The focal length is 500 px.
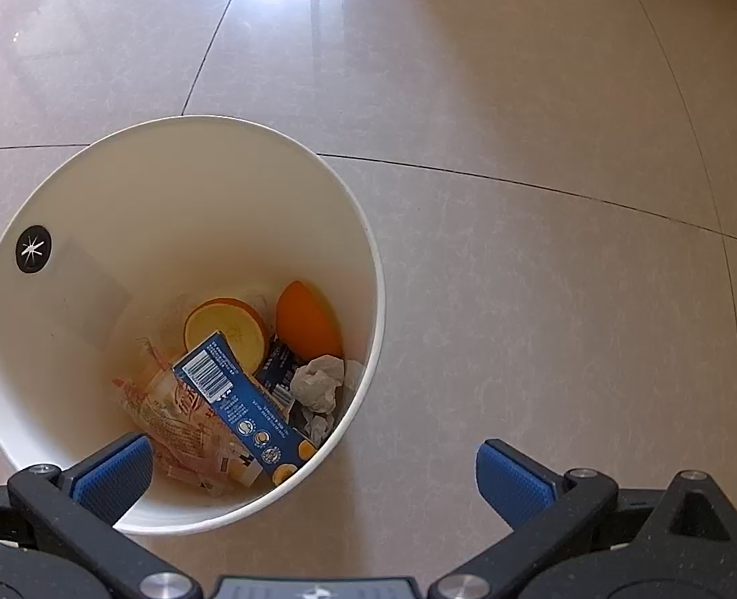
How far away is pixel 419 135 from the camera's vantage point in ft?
1.427

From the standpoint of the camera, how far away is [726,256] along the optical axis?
1.326 ft

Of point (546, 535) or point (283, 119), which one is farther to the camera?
point (283, 119)

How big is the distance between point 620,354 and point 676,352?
0.199 ft

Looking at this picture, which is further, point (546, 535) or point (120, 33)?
point (120, 33)

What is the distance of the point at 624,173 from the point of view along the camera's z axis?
42.8cm

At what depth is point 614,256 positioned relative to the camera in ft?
1.294

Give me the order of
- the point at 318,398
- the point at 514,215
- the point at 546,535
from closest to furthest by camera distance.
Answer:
the point at 546,535 → the point at 318,398 → the point at 514,215

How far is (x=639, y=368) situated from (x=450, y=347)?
16.1 cm

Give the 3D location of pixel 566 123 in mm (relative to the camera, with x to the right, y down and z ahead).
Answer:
(195, -173, 448)

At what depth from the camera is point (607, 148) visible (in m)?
0.438

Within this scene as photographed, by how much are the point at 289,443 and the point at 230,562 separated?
12.3 centimetres

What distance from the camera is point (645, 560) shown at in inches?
2.25

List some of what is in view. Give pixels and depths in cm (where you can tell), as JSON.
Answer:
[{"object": "round black sticker", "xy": [34, 249]}, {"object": "blue carton", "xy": [238, 401], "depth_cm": 25.0}, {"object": "white trash bin", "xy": [61, 347]}]

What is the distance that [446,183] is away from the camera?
1.365 feet

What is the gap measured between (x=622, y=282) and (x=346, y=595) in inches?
15.70

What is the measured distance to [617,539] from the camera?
8.2 centimetres

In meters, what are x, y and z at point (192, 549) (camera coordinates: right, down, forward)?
(-0.118, 0.169, 0.298)
